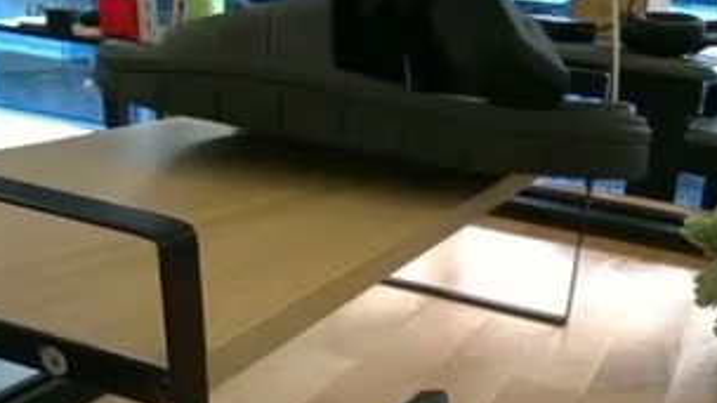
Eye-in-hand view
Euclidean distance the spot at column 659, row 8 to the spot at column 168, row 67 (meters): 1.112
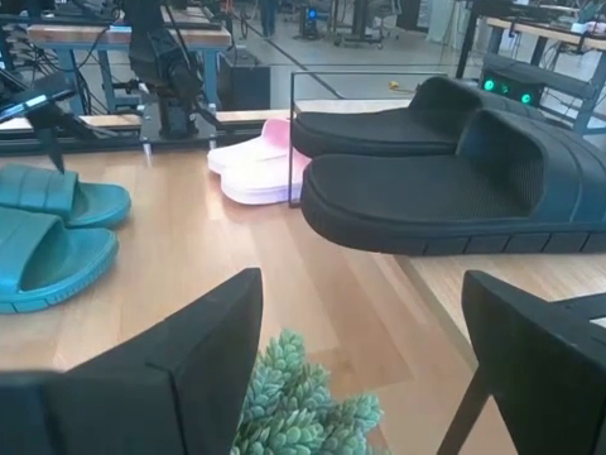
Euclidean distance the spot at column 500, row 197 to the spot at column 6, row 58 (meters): 2.239
